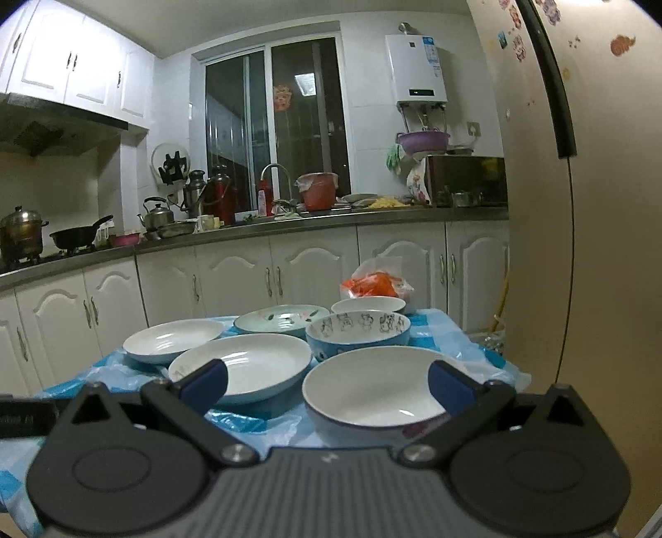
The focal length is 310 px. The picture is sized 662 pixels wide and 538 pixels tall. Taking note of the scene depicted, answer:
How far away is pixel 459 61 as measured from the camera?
4.319ft

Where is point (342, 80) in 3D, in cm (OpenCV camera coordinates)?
(6.7, -123.5, 152.0)

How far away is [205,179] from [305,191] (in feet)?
2.176

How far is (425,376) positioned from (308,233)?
1035 millimetres

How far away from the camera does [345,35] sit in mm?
1384

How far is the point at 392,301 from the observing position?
0.435 metres

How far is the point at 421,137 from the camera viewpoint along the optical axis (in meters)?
1.247

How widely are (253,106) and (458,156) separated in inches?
51.08

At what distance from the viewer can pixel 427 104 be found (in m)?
1.372

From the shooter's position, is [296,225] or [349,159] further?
[349,159]

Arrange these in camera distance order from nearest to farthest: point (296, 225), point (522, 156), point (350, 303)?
1. point (350, 303)
2. point (522, 156)
3. point (296, 225)

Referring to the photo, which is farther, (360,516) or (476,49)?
(476,49)

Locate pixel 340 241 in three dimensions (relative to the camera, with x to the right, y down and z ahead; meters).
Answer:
(0.038, -0.189, 1.203)

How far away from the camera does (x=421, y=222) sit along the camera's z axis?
1.154m

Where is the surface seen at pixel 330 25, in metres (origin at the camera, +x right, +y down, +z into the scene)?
(-0.004, -1.657, 1.413)

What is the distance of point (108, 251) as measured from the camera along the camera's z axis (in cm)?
111.6

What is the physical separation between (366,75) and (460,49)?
2.057 feet

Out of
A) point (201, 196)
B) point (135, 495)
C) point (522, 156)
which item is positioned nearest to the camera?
point (135, 495)

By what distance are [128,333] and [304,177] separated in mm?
1202

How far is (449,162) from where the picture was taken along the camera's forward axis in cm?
118.8

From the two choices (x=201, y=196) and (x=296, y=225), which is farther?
(x=201, y=196)

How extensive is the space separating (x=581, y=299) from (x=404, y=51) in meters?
1.518

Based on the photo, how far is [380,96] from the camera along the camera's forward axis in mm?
1453
